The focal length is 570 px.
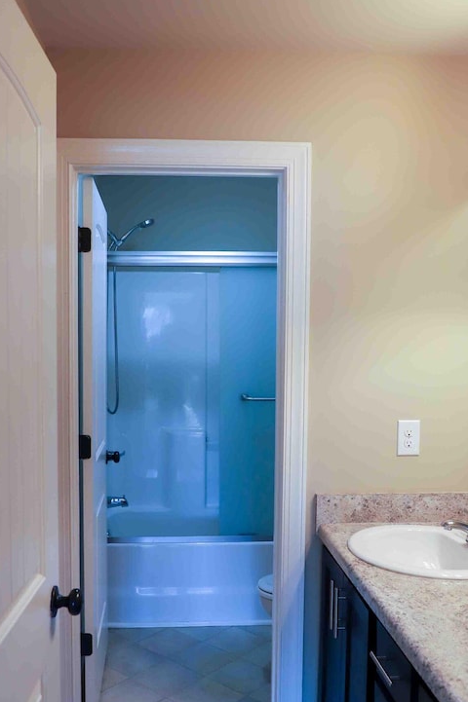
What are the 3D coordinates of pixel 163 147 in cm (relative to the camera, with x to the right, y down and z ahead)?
(-25, -70, 197)

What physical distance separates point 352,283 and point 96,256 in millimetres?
961

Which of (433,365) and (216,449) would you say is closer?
(433,365)

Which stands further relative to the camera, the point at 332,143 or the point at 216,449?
the point at 216,449

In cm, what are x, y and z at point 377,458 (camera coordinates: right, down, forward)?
(52, 39, 208)

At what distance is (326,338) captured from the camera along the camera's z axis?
6.74 ft

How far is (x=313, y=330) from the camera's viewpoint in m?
2.04

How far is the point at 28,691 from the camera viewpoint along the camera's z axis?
104 cm

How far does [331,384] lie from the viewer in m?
2.06

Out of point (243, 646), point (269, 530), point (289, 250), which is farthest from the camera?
point (269, 530)

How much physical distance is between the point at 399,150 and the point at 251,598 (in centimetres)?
229

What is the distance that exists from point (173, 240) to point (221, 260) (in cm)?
33

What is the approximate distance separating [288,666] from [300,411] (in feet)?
3.08

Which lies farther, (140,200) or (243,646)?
(140,200)

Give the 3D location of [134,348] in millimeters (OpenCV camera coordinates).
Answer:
(-637, -17, 3583)

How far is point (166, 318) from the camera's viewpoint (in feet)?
11.8

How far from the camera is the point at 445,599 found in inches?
56.5

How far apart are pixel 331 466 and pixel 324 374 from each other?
0.34 meters

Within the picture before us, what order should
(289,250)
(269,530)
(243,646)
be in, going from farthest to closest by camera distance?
(269,530), (243,646), (289,250)

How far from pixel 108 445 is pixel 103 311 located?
1.34 meters

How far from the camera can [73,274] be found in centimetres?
198

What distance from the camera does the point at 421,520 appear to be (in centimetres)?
208

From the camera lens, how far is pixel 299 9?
1.77 meters
